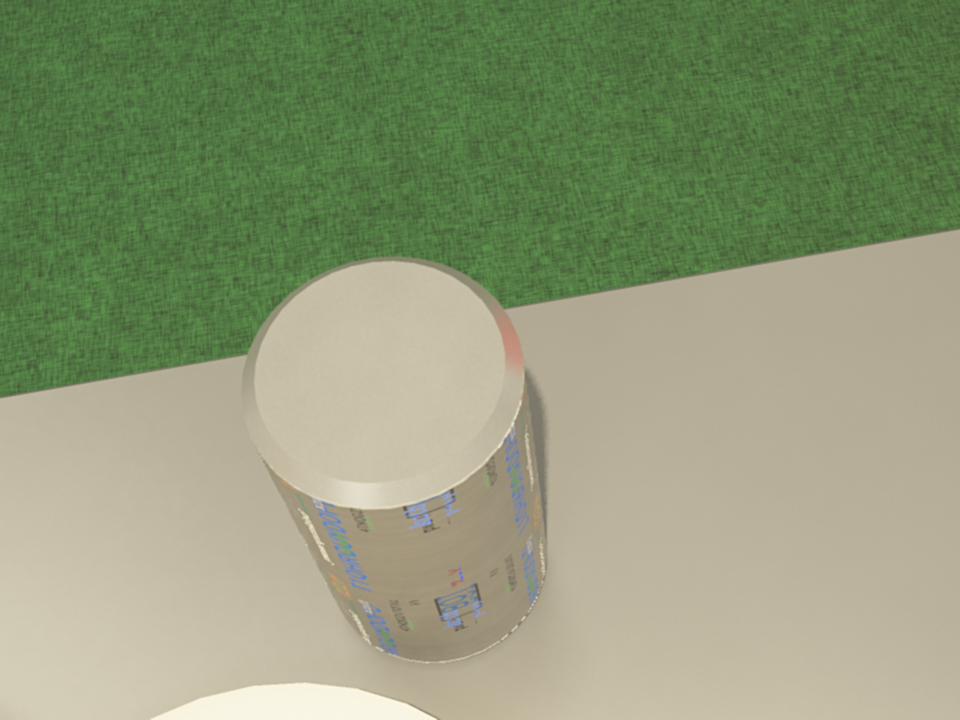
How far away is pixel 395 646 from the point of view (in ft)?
1.32

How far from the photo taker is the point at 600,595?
41.9 centimetres

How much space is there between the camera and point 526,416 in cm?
33.4

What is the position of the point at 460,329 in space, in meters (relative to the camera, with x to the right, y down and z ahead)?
(-0.005, -0.007, 0.326)

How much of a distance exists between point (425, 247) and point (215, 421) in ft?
2.74

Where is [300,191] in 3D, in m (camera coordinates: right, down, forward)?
(-0.169, -0.158, 1.327)

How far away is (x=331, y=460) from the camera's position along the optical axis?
312 mm

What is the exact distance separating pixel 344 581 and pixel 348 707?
0.165 ft

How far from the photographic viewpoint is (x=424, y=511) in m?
0.32

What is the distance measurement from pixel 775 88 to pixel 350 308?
42.58 inches

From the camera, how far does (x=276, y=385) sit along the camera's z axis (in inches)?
12.72

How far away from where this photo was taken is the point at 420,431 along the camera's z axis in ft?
1.03

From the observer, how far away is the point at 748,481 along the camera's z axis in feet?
1.42

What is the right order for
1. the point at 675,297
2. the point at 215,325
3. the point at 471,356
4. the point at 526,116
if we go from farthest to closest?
the point at 526,116, the point at 215,325, the point at 675,297, the point at 471,356

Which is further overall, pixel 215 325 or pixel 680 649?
pixel 215 325

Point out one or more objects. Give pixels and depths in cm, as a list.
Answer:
- can (404,452): 31.2 cm

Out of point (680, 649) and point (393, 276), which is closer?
point (393, 276)

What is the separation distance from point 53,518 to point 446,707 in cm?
14.1
